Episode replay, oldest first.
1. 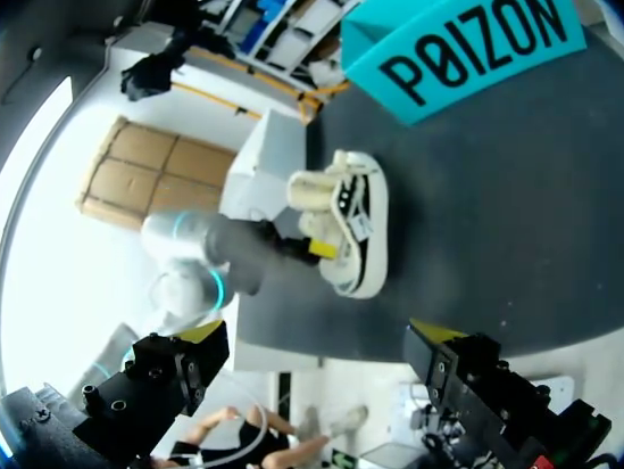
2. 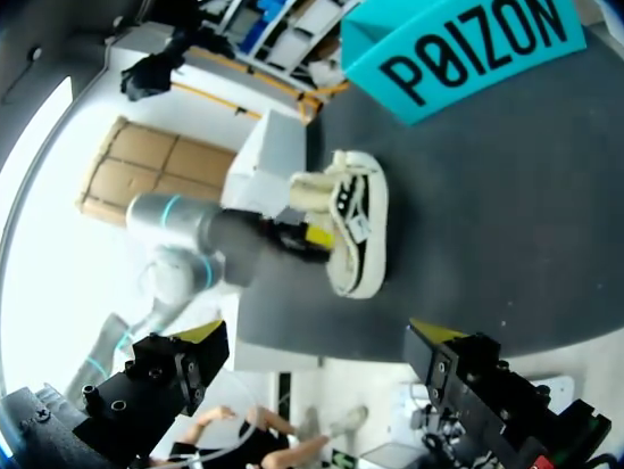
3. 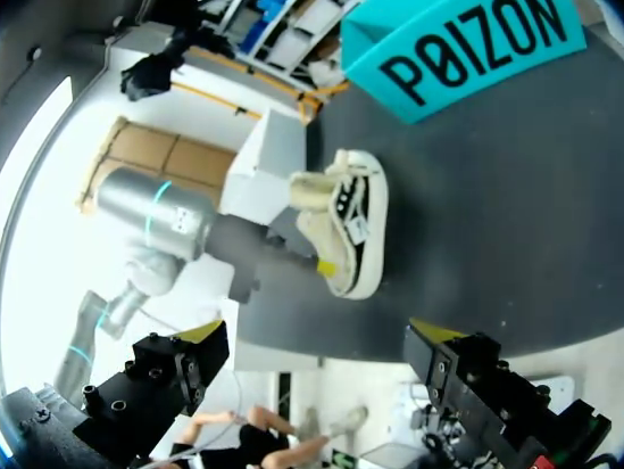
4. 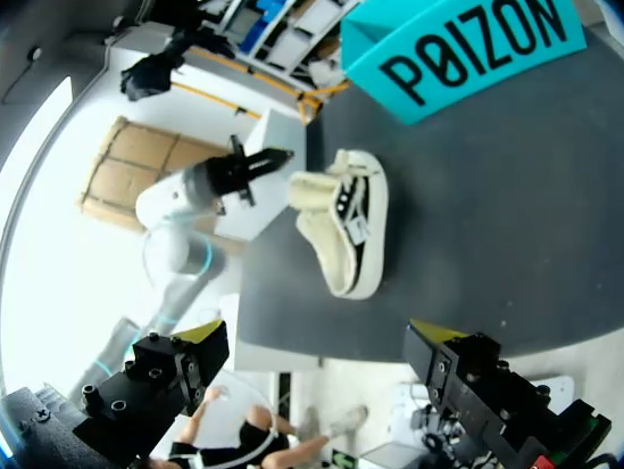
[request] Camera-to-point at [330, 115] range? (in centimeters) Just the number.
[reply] 63.2
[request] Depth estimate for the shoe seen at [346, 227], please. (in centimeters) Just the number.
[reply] 33.4
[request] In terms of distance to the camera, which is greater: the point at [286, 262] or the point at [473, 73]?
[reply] point at [286, 262]
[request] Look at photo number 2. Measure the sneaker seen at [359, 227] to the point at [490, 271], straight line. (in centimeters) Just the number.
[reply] 19.0
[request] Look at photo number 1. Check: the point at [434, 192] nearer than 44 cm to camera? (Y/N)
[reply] Y
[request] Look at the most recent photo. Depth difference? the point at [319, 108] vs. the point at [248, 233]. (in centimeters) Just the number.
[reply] 149.7
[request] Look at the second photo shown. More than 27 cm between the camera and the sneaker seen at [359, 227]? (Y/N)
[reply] Y
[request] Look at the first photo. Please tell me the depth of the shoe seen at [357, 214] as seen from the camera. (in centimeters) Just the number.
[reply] 34.5
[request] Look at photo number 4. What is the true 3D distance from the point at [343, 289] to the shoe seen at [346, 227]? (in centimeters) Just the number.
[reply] 8.8
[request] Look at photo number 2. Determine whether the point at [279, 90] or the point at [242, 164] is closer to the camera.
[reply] point at [242, 164]
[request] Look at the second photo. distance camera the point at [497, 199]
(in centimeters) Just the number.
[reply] 21.9
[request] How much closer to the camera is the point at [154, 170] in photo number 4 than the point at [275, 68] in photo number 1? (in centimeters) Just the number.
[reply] 67.6
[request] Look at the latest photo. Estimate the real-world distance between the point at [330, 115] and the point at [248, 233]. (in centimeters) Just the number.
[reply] 47.7
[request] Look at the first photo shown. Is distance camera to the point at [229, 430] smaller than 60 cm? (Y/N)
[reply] N
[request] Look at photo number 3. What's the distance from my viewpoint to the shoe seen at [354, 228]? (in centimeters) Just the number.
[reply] 33.7
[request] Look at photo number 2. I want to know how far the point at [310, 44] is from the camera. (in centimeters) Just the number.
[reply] 179.9
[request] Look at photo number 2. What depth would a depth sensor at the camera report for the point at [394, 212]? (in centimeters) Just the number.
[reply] 35.6
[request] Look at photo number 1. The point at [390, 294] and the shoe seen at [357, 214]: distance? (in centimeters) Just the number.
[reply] 12.4
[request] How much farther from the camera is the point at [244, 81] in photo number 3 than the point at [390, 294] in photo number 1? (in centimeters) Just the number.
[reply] 163.9
